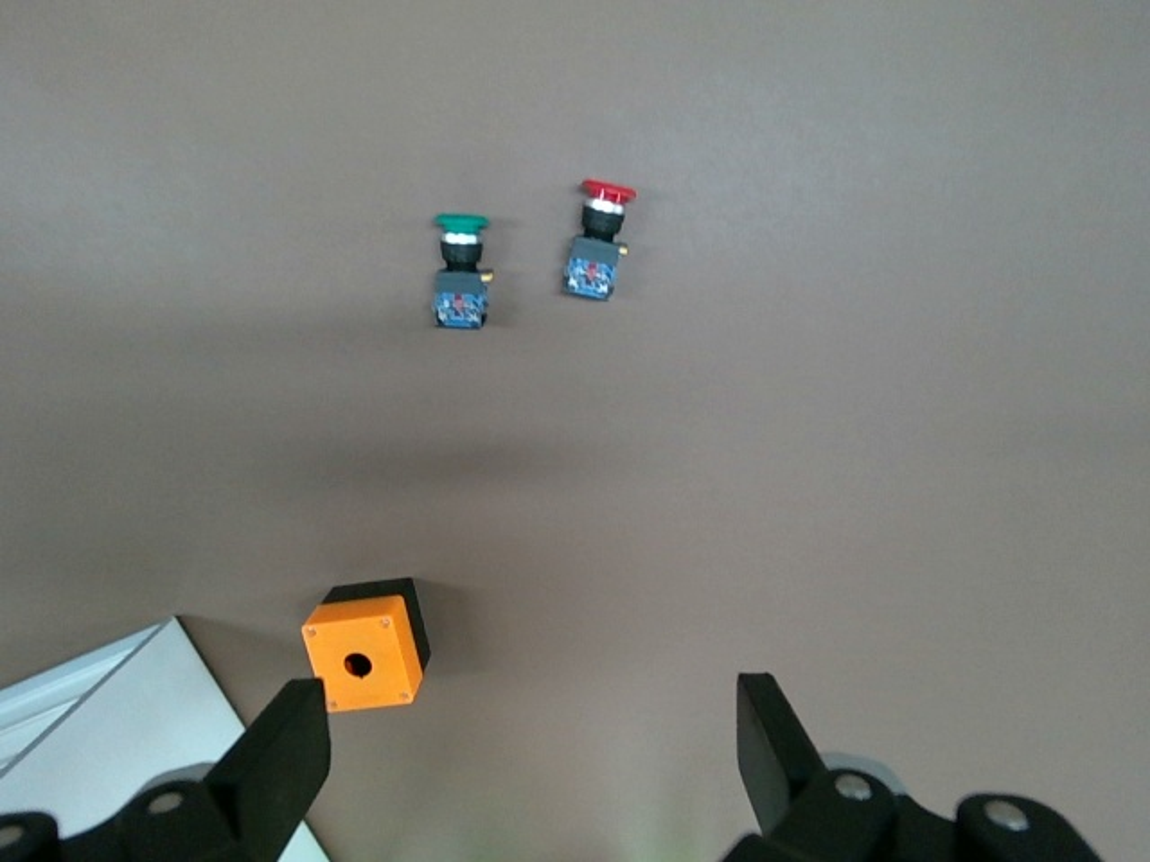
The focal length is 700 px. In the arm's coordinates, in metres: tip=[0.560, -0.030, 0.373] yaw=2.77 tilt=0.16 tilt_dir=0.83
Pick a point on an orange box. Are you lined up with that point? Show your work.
Orange box: pixel (365, 638)
Spot straight below the gripper: (588, 382)
Error right in the image ≈ -0.169 m
Error up in the image ≈ -0.186 m
Image right, in the arm's axes = (cos(yaw), sin(yaw)) = (cos(2.77), sin(2.77)) = (-0.932, 0.363)
Image up, in the arm's axes = (-sin(yaw), cos(yaw)) = (-0.363, -0.932)
Move = error right * image right + error up * image up = -0.169 * (-0.932, 0.363) + (-0.186) * (-0.363, -0.932) = (0.225, 0.112) m
Target = tip + move = (0.560, -0.030) + (0.225, 0.112) = (0.785, 0.082) m
Distance to move = sqrt(0.225^2 + 0.112^2) = 0.251 m
Lined up (within 0.02 m)? 0.251 >= 0.02, so no
